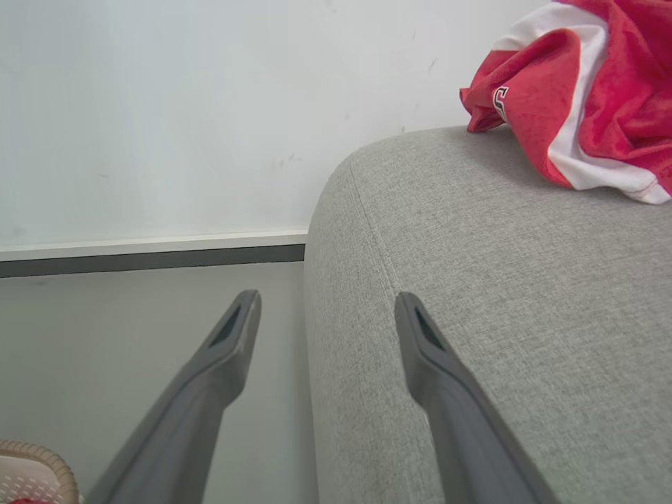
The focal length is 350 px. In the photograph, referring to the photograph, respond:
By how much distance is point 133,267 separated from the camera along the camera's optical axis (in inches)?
25.58

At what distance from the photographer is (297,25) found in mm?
461

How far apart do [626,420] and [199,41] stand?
21.88 inches

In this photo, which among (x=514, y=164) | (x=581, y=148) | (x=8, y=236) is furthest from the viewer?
(x=8, y=236)

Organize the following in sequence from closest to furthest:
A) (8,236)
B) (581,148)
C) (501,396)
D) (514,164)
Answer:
(501,396) < (581,148) < (514,164) < (8,236)

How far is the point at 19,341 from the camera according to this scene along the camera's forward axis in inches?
19.84

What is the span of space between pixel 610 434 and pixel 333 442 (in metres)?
0.116

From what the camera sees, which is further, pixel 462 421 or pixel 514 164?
pixel 514 164

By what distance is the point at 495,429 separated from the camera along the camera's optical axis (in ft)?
0.196

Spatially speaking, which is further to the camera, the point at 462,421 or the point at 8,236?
the point at 8,236

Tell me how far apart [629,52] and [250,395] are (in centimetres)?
50.1

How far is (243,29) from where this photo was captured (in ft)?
1.497

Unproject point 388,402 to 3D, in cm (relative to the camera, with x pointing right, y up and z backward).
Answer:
(2.2, -6.3, -13.8)

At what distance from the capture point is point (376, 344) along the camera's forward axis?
0.160 meters

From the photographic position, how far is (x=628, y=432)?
0.095 m

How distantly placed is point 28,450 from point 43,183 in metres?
0.452

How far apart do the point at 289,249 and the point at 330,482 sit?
532 mm

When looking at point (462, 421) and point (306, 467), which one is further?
point (306, 467)

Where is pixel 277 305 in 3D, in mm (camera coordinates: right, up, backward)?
(-106, -96, -600)

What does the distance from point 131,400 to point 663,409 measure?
541mm

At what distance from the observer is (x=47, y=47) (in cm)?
43.5

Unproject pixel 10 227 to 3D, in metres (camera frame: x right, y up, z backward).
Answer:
(-0.573, 0.044, -0.572)

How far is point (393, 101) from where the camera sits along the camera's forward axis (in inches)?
21.02
